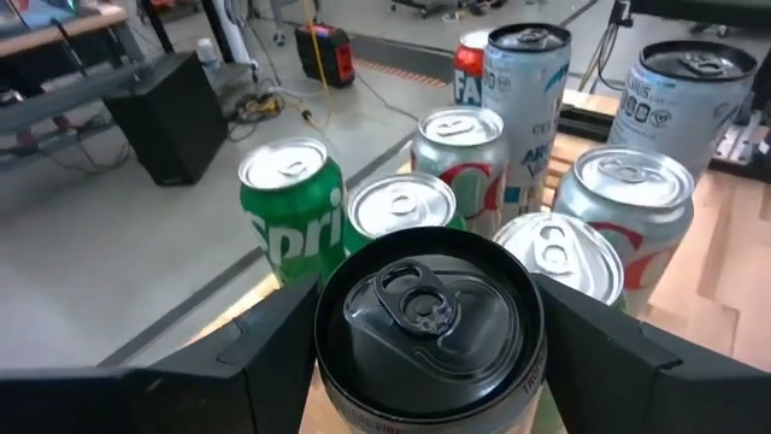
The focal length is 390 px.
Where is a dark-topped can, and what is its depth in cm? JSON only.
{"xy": [429, 332], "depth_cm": 8.5}
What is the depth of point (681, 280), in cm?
47.8
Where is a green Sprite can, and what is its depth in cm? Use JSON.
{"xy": [558, 246], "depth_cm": 15.9}
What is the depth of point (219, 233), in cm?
185.9
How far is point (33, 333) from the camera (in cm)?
153.1
